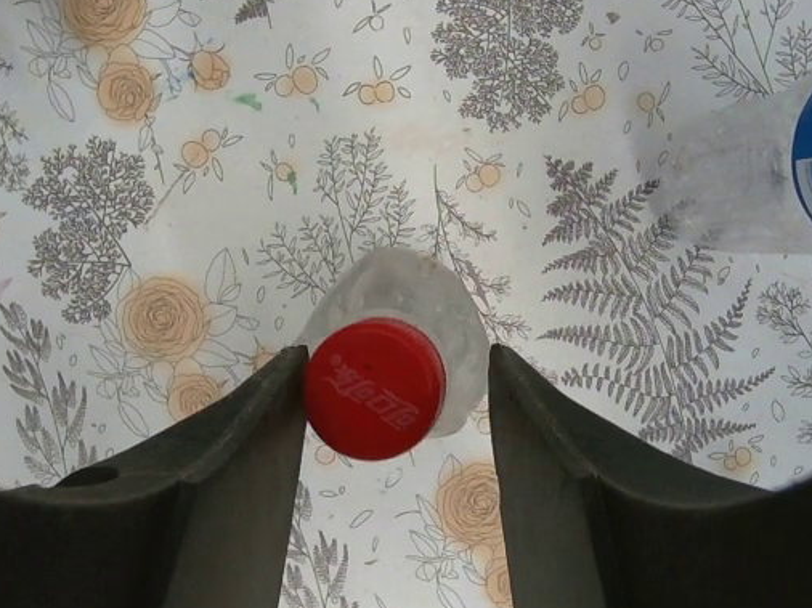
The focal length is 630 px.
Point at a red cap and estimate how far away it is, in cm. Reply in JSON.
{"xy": [376, 376], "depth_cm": 12.6}
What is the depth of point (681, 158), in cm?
28.5
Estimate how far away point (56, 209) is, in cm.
28.9
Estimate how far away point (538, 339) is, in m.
0.292
